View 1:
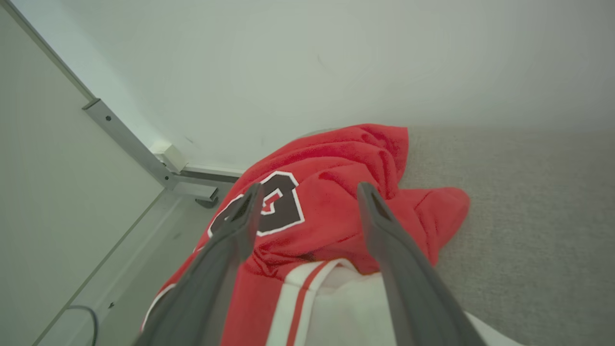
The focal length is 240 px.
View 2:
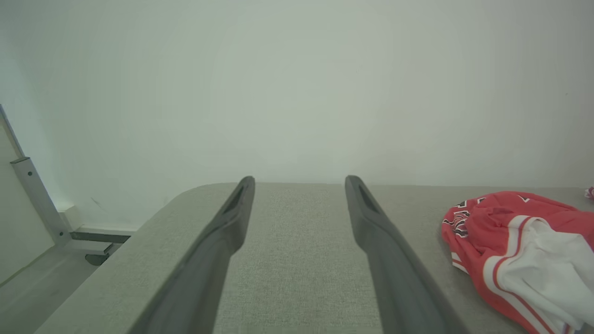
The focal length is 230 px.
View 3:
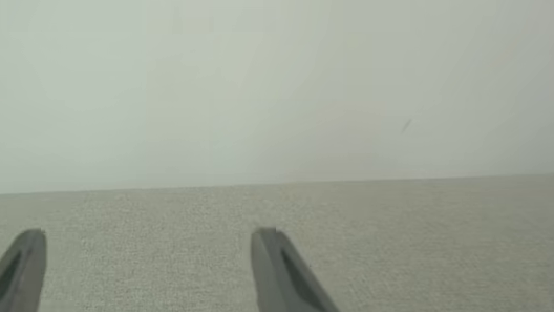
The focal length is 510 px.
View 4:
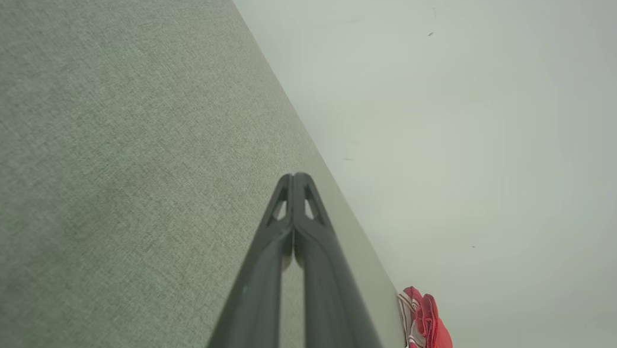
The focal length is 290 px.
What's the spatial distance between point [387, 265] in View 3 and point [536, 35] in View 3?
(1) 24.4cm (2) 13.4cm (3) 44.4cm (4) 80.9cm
3
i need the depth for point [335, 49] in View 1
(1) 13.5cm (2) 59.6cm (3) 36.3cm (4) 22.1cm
3
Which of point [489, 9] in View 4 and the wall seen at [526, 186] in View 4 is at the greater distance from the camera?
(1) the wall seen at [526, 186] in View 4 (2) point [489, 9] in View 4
1
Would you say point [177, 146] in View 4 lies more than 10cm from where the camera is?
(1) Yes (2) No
1
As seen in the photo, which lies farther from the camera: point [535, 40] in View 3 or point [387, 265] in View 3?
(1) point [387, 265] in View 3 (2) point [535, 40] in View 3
2
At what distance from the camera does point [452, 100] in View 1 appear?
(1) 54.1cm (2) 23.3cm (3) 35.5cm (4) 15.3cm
3
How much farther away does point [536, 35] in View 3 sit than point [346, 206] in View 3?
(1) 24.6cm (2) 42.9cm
1
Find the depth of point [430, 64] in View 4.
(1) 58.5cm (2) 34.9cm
1
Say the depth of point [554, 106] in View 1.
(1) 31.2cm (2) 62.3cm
1
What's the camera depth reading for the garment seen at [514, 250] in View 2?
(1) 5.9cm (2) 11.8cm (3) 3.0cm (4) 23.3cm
4
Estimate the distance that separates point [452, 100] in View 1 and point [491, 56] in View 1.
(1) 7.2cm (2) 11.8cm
1
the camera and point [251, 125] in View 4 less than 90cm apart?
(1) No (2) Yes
2
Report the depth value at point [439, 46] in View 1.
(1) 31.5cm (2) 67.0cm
1
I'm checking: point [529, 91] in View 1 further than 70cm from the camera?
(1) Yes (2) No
2
